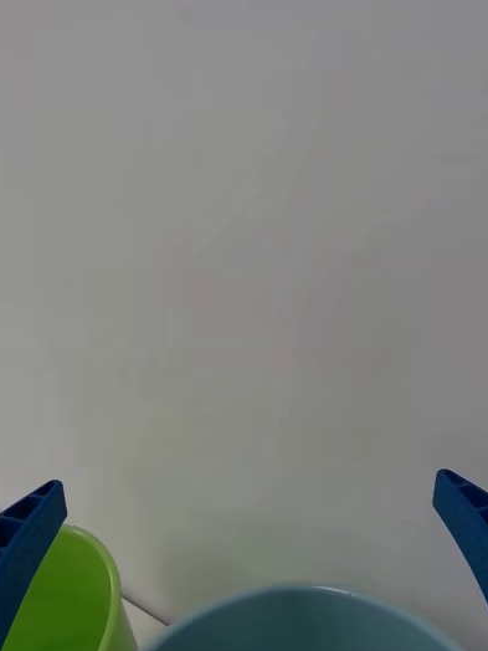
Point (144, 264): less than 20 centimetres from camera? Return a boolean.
False
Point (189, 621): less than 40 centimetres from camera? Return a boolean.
True
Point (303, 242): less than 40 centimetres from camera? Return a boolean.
True
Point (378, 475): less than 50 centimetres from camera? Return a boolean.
True
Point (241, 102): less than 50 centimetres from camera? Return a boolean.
True
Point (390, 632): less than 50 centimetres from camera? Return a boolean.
True
